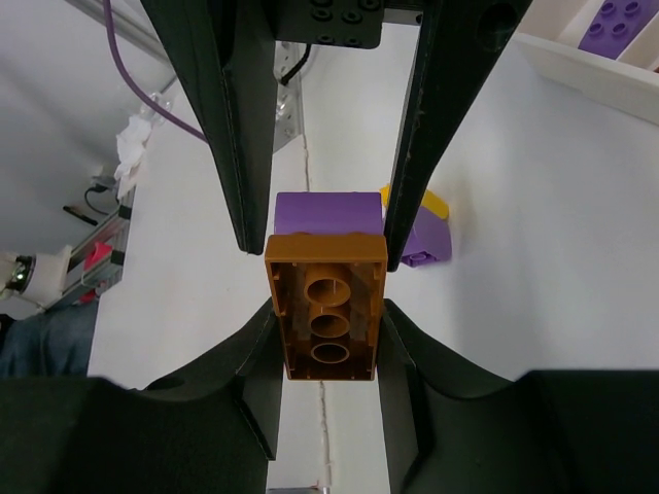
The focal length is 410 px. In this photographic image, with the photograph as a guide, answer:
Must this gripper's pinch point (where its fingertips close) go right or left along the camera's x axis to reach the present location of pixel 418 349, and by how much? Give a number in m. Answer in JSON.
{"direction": "right", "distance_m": 0.022}

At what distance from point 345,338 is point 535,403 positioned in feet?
0.318

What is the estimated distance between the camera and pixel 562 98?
31.9cm

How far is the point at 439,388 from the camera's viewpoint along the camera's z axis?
0.227ft

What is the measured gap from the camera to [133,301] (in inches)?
28.83

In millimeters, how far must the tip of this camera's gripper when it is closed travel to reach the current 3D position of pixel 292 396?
295

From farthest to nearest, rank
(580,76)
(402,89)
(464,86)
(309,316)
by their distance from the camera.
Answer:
(402,89) → (580,76) → (309,316) → (464,86)

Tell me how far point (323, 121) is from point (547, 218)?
1.020 ft

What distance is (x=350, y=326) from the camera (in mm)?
128

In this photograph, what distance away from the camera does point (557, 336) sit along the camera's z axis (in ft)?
0.901

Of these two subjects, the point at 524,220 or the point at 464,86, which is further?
the point at 524,220

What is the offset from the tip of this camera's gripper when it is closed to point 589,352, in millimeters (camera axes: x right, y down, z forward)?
(166, 44, 111)

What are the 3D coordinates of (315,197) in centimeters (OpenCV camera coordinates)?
(-0.6, -1.6, 12.1)

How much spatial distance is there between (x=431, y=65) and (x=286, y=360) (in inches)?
3.89

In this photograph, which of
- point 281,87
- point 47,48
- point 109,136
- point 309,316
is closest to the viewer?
point 309,316

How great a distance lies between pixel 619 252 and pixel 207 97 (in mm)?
276

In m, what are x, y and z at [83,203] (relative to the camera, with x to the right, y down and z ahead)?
(-0.876, -0.169, 1.389)

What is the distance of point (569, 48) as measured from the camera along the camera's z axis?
26.6 centimetres

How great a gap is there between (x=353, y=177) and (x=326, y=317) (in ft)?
1.111

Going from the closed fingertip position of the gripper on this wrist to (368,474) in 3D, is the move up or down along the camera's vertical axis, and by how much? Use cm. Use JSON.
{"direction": "down", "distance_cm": 16.5}

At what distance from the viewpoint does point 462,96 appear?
0.312 ft

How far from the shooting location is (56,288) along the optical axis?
96.7 centimetres

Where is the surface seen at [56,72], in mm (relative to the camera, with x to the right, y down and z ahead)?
(-676, -433, 964)

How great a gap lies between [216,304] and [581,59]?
47.3cm

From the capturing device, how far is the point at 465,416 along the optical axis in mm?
48

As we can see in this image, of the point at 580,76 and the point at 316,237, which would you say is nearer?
the point at 316,237

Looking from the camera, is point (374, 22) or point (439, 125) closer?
point (439, 125)
